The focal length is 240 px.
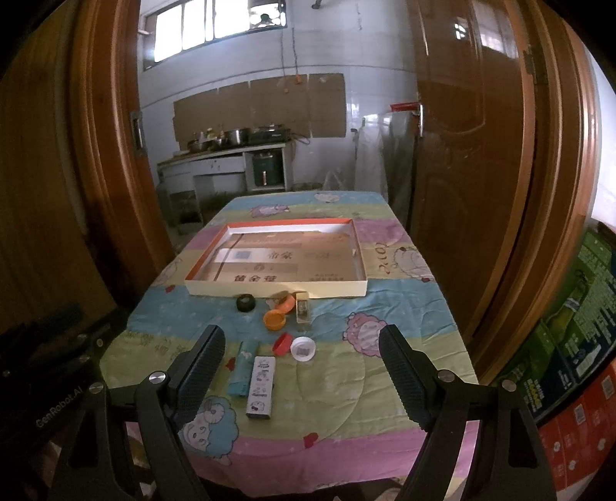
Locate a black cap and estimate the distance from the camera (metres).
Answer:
(245, 303), 0.349 metres

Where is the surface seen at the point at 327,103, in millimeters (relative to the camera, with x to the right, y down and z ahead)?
(221, -1495, 1850)

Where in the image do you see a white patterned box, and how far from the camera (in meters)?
[262,386], 0.232 meters

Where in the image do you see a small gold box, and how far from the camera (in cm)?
[302, 311], 32.0 cm

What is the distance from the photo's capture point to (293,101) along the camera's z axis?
185.7 cm

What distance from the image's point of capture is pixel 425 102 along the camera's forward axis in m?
0.826

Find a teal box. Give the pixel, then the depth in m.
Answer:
[241,369], 0.253 m

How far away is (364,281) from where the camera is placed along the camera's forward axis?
339mm

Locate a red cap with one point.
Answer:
[282,343]

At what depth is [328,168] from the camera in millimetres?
2181

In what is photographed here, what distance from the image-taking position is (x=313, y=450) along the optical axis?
17.7 cm

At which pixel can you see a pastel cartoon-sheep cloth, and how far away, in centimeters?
(385,308), 33.2 centimeters

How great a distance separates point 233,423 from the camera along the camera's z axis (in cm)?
20.3

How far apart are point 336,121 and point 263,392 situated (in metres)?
2.291

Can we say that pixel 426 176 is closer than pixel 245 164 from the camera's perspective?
Yes

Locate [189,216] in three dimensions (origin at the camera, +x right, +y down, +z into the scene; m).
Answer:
(-1.118, -0.467, 2.102)

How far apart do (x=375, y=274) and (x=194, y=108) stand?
100.31 inches

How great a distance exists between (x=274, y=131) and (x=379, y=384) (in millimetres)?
1821

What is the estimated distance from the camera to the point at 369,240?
19.82 inches

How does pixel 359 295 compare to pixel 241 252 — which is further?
pixel 241 252

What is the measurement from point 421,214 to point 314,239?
84.6 centimetres

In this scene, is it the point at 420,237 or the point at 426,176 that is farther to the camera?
the point at 420,237

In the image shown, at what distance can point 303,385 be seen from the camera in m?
0.241
